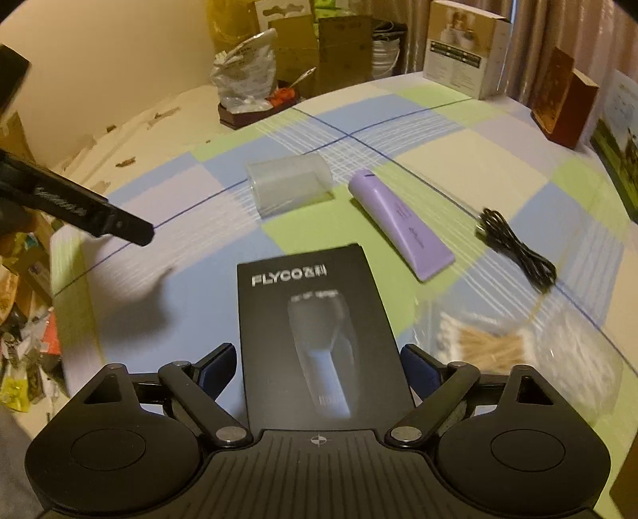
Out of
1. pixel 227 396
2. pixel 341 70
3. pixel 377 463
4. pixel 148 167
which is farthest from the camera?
pixel 341 70

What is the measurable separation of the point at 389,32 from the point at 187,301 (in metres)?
1.469

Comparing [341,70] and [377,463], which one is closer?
[377,463]

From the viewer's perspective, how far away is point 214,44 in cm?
113.1

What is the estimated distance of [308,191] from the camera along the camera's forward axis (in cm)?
26.6

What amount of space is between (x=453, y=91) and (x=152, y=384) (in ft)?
2.033

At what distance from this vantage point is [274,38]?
2.646 ft

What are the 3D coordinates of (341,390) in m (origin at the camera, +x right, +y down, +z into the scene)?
(0.009, 0.042, 0.106)

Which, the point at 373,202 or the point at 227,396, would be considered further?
the point at 373,202

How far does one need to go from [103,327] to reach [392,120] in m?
0.414

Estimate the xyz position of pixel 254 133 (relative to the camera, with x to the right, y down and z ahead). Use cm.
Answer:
(-8.3, -18.7, 35.4)

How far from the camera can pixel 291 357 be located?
0.114m

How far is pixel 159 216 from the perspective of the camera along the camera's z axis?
262 mm

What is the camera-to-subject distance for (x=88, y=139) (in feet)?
3.610

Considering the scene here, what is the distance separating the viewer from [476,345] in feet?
0.533

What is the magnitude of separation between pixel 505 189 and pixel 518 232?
6.8cm

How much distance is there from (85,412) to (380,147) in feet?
1.158

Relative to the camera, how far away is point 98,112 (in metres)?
1.046

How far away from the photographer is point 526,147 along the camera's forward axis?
0.339m

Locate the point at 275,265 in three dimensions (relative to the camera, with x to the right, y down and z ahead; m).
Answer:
(-0.020, -0.005, 0.141)

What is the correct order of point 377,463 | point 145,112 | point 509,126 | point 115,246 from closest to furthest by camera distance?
point 377,463 < point 115,246 < point 509,126 < point 145,112

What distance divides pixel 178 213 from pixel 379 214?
0.618 feet
